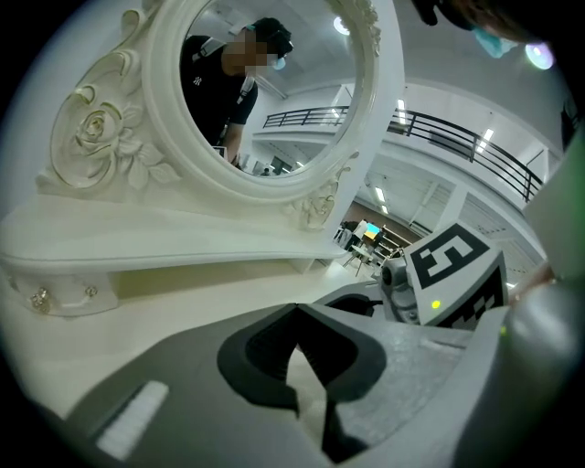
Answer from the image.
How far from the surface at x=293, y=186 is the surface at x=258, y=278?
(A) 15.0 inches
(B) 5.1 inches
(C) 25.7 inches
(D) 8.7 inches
D
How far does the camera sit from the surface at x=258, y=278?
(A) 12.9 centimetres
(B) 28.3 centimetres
B
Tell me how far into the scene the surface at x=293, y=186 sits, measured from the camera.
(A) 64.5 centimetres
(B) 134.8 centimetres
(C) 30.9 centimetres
C
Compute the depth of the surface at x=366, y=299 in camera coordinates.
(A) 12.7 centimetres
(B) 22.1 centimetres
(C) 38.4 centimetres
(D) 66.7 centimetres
A
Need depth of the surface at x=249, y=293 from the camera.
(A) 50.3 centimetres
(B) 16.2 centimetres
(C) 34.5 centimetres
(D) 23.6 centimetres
D
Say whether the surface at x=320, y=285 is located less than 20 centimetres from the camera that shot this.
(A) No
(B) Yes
A
